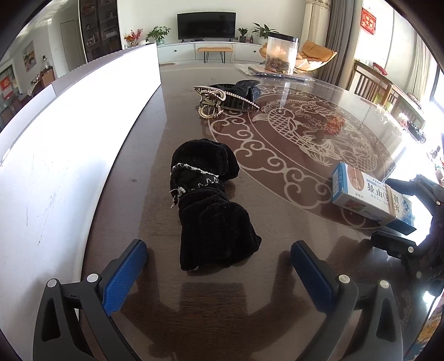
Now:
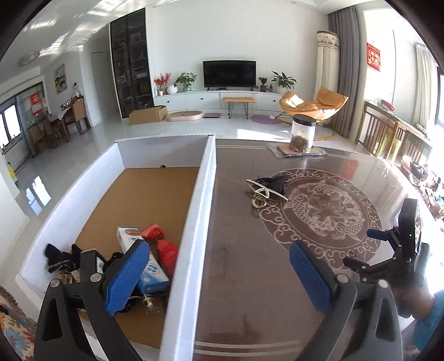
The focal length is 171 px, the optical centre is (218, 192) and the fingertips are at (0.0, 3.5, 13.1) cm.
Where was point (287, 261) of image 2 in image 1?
[257, 200]
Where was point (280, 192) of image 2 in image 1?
[245, 96]
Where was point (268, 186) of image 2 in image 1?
[227, 91]
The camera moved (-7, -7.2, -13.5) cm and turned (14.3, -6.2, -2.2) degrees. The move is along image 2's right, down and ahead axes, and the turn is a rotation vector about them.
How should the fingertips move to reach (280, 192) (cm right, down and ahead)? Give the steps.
In image 1: (245, 96)
Lens distortion: too large to triangulate
Depth ≈ 35.4 cm
Right of the camera ≈ 13.4 cm
Down from the camera ≈ -0.1 cm
From the fingertips = (right, down, depth) - fingertips = (13.4, -0.1, 35.4) - (0.0, 3.5, 13.1) = (13.4, -3.6, 22.3) cm
Would the fingertips close on that exact spot? no
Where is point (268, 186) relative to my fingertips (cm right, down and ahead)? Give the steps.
In image 1: (227, 91)
Lens distortion: too large to triangulate
Depth ≈ 36.4 cm
Right of the camera ≈ 11.1 cm
Down from the camera ≈ -1.3 cm
From the fingertips = (right, down, depth) - fingertips = (11.1, -1.3, 36.4) - (0.0, 3.5, 13.1) = (11.1, -4.8, 23.3) cm
Would the fingertips close on that exact spot? no
